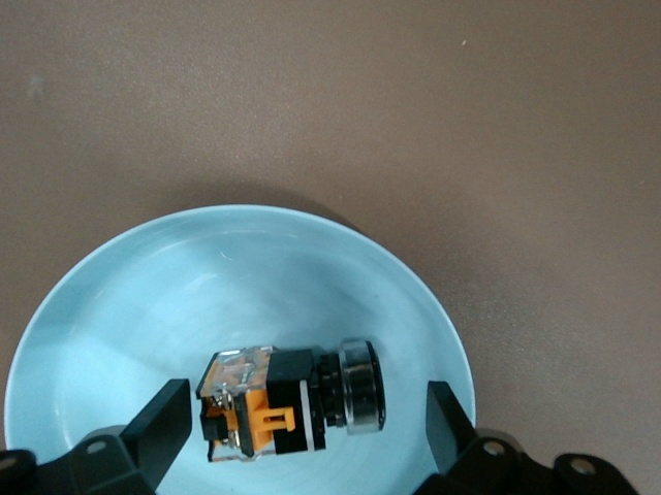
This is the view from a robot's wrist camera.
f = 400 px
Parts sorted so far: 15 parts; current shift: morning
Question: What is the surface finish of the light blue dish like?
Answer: Smooth and glossy

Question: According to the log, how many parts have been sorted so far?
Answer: So far, 15 parts have been sorted.

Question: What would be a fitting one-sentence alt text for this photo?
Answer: A black and orange electrical part with a clear cover lies in a light blue dish between two black gripper fingers.

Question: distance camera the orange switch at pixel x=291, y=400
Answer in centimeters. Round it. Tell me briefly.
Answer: Estimated at 14 cm.

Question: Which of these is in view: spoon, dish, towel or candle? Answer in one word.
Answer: Dish

